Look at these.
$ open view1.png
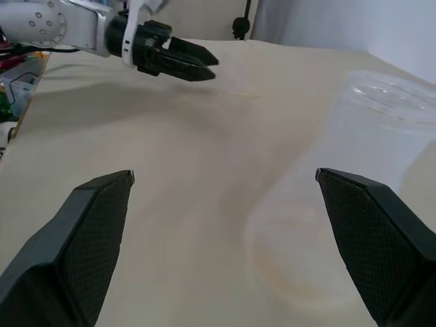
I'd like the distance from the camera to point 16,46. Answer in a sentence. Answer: The picture puts point 16,46 at a depth of 30.7cm.
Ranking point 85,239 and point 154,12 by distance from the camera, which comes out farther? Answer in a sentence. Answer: For point 85,239 versus point 154,12, the deeper object is point 154,12.
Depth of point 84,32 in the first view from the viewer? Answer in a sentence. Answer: The camera sees point 84,32 in the first view at a depth of 31.8cm.
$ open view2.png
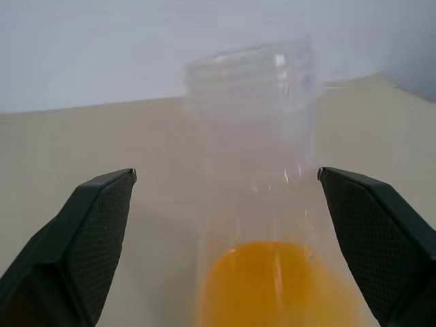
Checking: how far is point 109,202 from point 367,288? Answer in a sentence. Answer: A straight line from point 109,202 to point 367,288 would be 7.5cm long.
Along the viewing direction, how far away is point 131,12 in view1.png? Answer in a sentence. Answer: The distance from the camera to point 131,12 in view1.png is 31.7cm.
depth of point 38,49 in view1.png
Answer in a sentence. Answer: Measured from the camera, point 38,49 in view1.png is 32.3cm away.
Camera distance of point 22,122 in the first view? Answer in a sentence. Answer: The range from the camera to point 22,122 in the first view is 30.4cm.
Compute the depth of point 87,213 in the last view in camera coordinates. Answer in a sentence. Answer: The z-distance from the camera to point 87,213 in the last view is 6.3cm.
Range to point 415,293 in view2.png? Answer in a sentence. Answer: Seen from the camera, point 415,293 in view2.png lies at a depth of 5.9cm.
